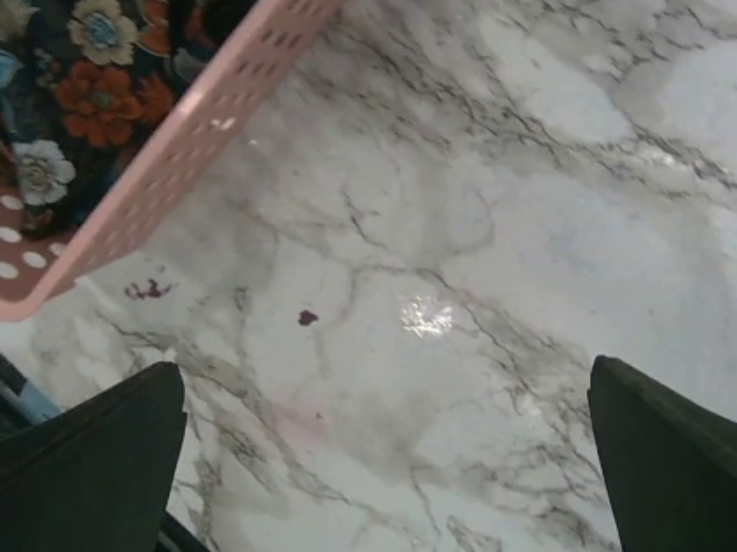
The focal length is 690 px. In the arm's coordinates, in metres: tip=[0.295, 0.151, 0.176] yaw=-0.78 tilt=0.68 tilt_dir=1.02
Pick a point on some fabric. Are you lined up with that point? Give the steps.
Fabric: pixel (42, 0)
Spot straight below the gripper: (465, 252)
Offset right in the image: about -0.133 m
Offset up in the image: about 0.098 m
Image right, in the arm's axes = (cos(yaw), sin(yaw)) = (cos(-0.78), sin(-0.78)) = (0.711, -0.703)
Image up, in the arm's axes = (-sin(yaw), cos(yaw)) = (0.703, 0.711)
Move = offset right * image right + offset up * image up = -0.133 * (0.711, -0.703) + 0.098 * (0.703, 0.711) = (-0.026, 0.163) m
Target = tip + move = (0.295, 0.151) + (-0.026, 0.163) = (0.269, 0.314) m
Length of the move = sqrt((-0.026)^2 + 0.163^2) = 0.165 m
Lined up (within 0.02 m)? 0.165 >= 0.02, so no
